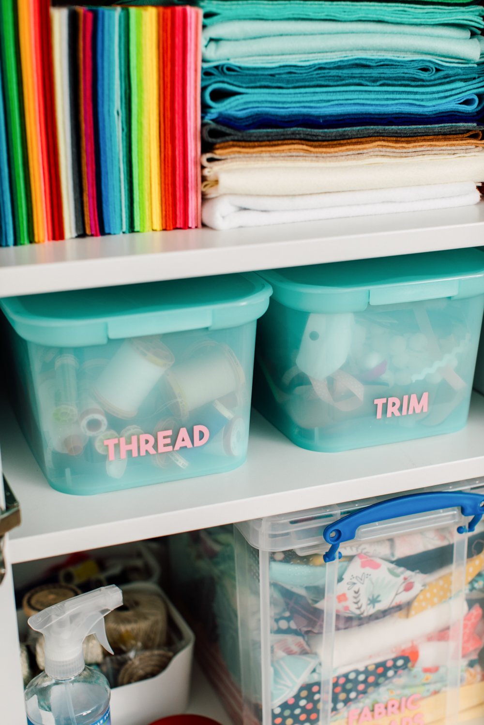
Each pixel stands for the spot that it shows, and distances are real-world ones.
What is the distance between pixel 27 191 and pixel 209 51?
0.68ft

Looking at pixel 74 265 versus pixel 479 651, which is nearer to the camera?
pixel 74 265

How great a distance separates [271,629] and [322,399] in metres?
0.26

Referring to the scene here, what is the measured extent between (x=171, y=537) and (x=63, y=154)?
2.13 feet

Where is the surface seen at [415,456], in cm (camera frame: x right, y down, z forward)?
(19, 10, 82)

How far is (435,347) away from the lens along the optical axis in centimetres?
83

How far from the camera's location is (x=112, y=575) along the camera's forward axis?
1.13 meters

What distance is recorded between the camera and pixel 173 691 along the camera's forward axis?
96cm

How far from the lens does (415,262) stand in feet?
2.83

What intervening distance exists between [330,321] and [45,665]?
450 mm

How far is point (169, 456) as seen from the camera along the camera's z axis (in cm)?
77

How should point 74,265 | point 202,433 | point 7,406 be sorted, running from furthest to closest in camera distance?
point 7,406 → point 202,433 → point 74,265

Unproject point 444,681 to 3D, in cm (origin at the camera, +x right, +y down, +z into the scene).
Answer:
(25, 39, 93)

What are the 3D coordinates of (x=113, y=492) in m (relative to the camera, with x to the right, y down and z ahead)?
(-0.13, 0.13, 0.75)

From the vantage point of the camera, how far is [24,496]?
745 mm

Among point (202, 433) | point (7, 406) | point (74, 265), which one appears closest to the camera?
point (74, 265)

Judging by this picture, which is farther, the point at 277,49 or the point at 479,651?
the point at 479,651

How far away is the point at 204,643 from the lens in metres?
1.04

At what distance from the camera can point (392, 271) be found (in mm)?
823

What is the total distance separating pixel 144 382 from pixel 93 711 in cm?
36

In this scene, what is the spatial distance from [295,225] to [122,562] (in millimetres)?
636

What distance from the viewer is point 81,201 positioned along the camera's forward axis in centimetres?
69
